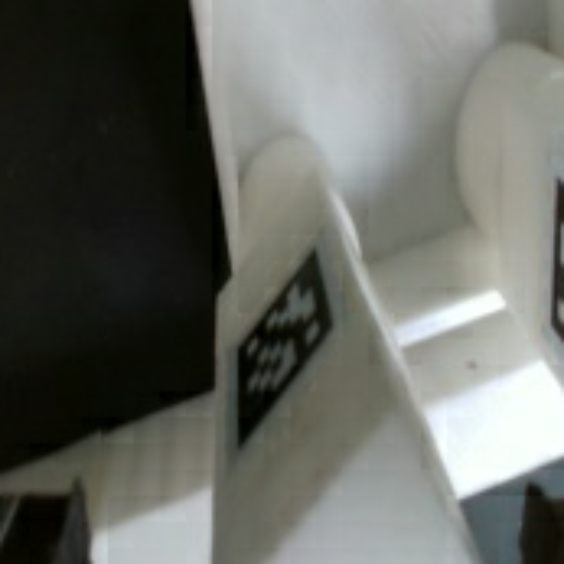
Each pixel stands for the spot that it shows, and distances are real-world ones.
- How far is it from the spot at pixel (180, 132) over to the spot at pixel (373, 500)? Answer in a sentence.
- They're about 9.4 centimetres apart.
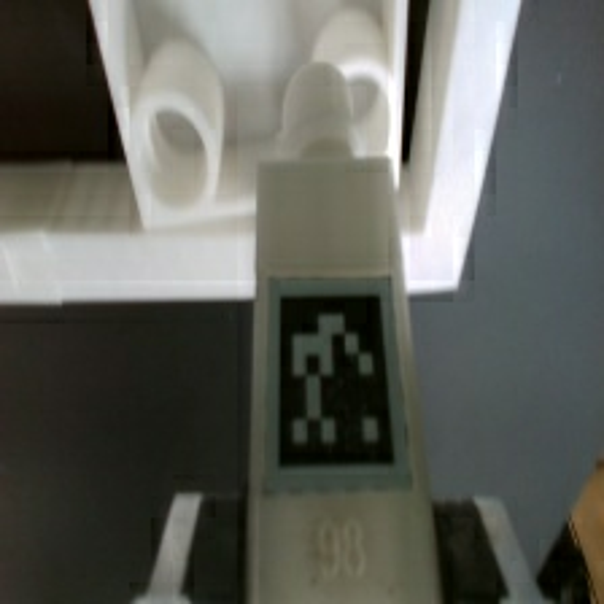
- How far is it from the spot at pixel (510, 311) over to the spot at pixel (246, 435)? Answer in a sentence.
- They're about 16.4 centimetres apart.
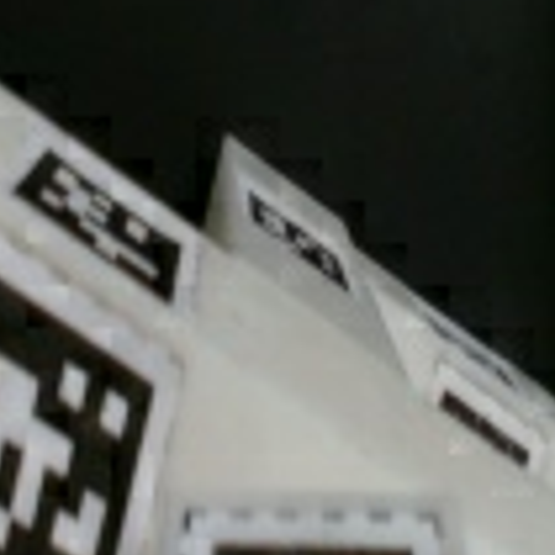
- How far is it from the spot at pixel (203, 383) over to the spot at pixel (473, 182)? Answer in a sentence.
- They're about 11.5 centimetres apart.
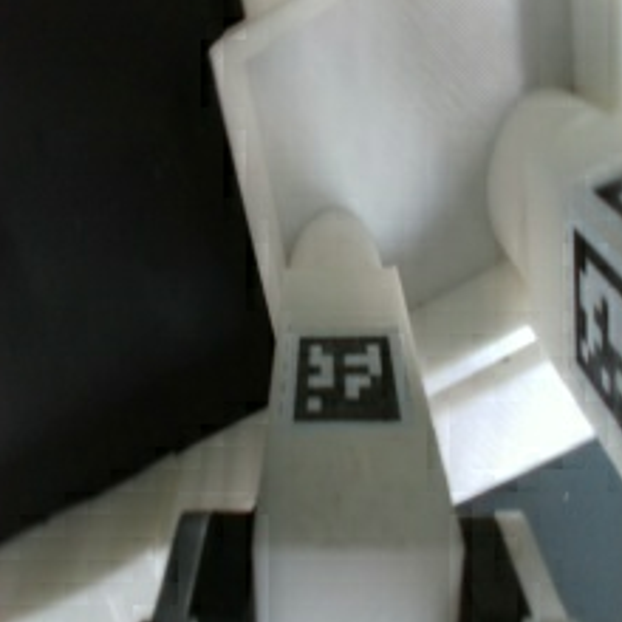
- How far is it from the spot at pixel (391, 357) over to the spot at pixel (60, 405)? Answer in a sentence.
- They're about 12.5 centimetres apart.
